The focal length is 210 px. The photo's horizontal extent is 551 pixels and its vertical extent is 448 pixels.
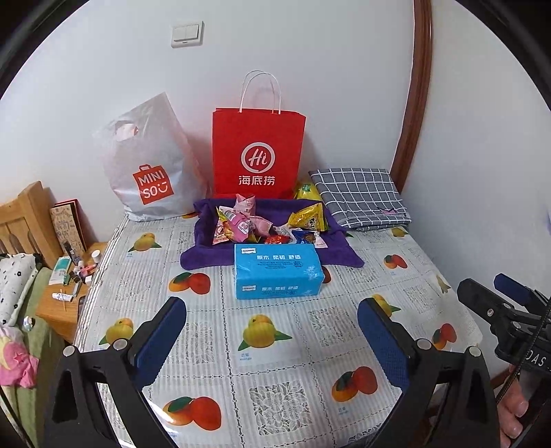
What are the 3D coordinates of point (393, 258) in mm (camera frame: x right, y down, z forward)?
(324, 52, 495)

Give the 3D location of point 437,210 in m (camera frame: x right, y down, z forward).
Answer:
(0.597, -0.103, 0.586)

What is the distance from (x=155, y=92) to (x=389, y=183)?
843 mm

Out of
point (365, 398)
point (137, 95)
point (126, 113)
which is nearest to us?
point (365, 398)

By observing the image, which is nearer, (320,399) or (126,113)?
(320,399)

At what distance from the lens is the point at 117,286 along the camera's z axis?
338 millimetres

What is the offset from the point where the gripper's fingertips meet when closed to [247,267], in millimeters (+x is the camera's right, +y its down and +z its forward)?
(-40, 12, 221)

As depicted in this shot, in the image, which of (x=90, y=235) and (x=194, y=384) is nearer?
(x=194, y=384)

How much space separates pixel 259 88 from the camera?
0.494 m

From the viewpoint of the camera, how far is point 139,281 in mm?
361

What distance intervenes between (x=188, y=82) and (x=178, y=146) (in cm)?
22.6

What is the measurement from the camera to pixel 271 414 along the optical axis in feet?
0.708

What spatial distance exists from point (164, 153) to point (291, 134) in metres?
0.308

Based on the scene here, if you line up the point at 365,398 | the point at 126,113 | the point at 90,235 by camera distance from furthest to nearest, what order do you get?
1. the point at 90,235
2. the point at 126,113
3. the point at 365,398

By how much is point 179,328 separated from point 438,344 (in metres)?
0.474

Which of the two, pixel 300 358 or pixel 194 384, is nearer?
pixel 194 384

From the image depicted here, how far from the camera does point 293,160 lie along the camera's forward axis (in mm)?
525

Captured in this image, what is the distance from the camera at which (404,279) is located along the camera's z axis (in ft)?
1.440

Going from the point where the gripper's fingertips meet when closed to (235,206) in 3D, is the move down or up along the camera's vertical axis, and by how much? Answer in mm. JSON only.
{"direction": "up", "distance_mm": 111}

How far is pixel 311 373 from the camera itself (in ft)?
0.887

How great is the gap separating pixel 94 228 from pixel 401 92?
51.29 inches

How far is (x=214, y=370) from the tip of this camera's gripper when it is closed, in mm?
219

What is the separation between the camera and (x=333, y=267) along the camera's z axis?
452 millimetres

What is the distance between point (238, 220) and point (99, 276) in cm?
34.5

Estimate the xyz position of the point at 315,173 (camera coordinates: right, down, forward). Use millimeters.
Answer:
(138, -207, 638)

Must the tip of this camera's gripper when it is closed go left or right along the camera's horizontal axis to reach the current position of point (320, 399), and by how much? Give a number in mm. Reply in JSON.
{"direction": "right", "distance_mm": 71}

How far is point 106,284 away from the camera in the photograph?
1.102 feet
